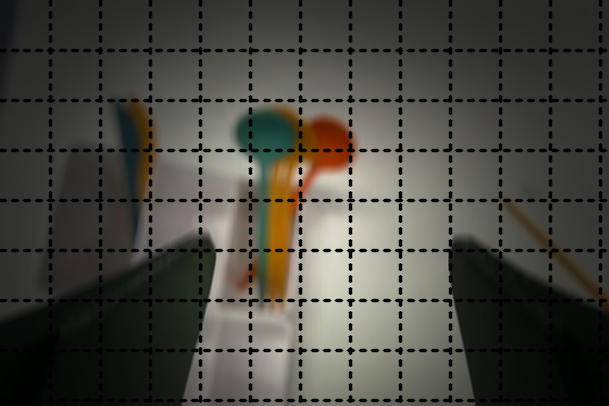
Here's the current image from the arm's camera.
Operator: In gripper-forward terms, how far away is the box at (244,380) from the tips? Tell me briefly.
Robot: Still 49mm.
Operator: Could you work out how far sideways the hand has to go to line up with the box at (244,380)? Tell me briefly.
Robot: Should be 79mm to the left.
